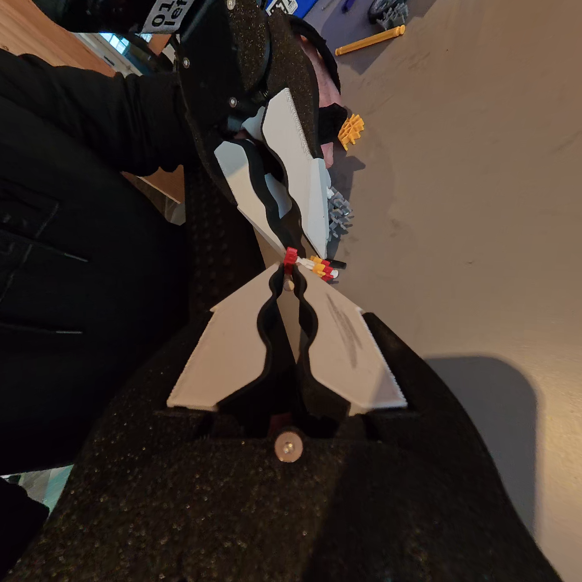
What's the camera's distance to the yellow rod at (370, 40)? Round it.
Roughly 25 centimeters
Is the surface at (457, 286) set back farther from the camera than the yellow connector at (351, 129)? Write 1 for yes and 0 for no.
0
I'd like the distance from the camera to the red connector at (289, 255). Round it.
Roughly 15 centimeters
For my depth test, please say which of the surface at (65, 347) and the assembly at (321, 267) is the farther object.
The surface at (65, 347)
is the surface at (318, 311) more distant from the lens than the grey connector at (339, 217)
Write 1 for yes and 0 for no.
0
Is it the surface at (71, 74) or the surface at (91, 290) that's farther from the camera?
The surface at (71, 74)
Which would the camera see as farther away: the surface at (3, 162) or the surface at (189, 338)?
The surface at (3, 162)
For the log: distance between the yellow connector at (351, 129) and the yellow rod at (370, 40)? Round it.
Roughly 11 centimeters
